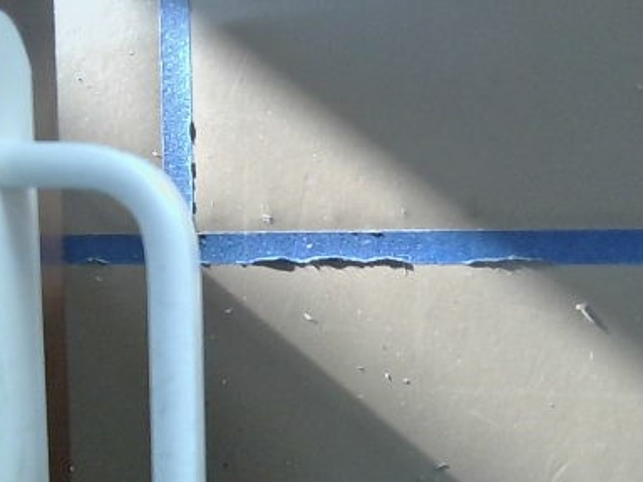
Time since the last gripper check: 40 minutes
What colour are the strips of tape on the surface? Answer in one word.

Blue

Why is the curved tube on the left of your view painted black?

The curved tube on the left isn't black; it's white.

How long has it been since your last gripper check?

40 minutes

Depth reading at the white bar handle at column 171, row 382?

0.125 m.

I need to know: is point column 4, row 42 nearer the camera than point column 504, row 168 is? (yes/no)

Yes.

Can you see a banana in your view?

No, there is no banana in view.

